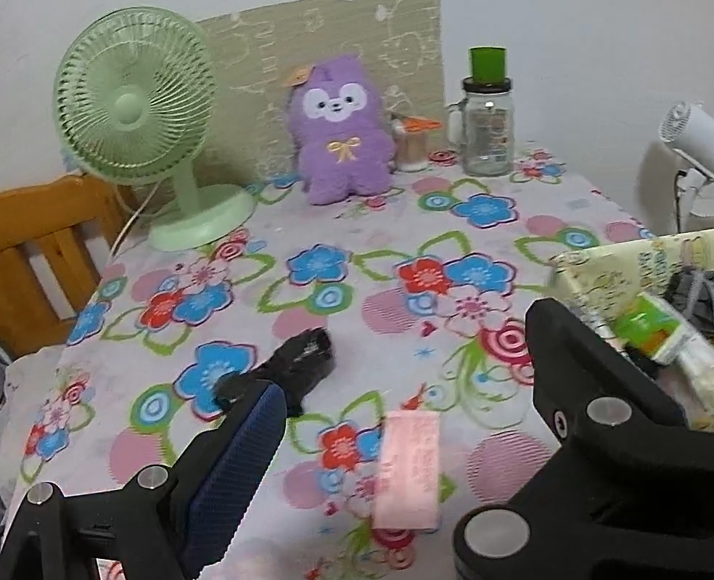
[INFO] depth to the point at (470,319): 38.6 centimeters.
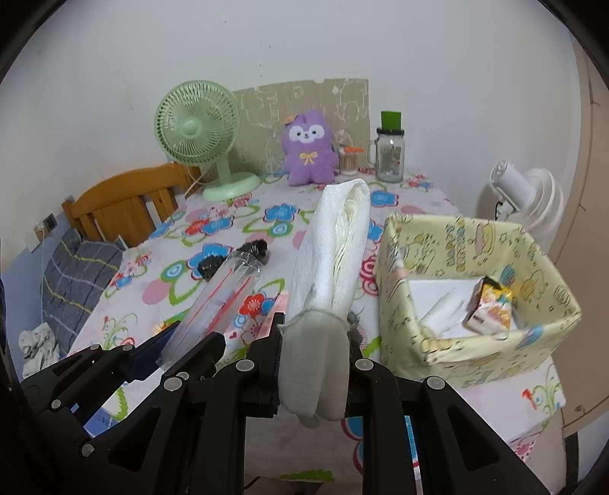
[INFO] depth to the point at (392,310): 16.7 centimeters.
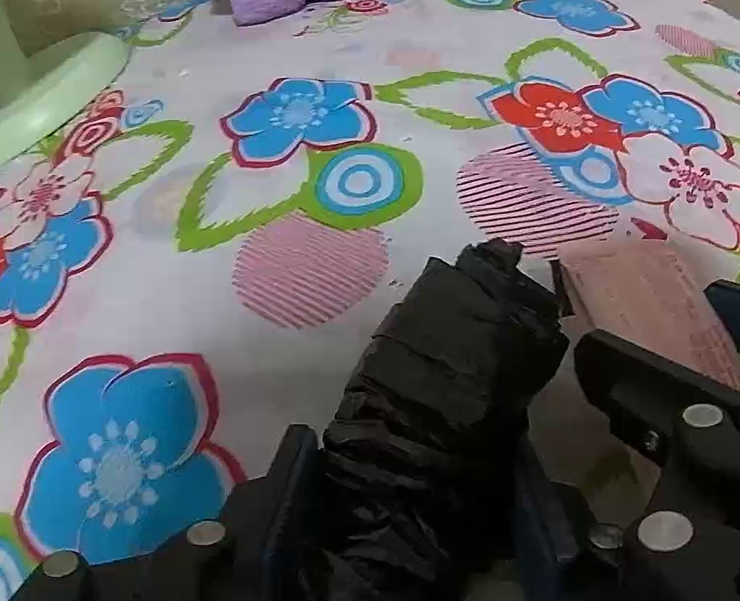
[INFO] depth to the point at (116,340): 16.1 centimeters.
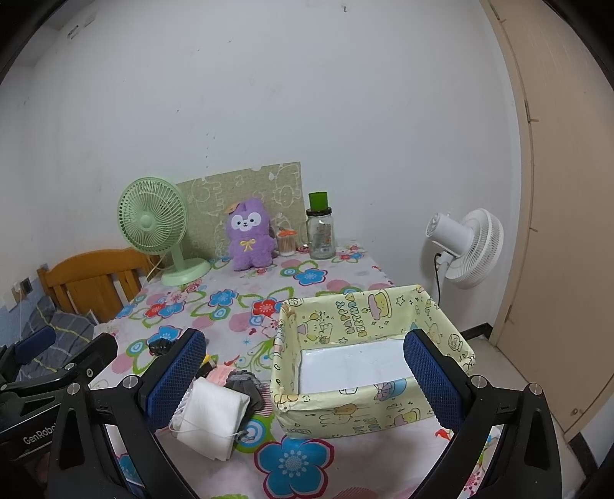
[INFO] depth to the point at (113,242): 72.3 centimeters.
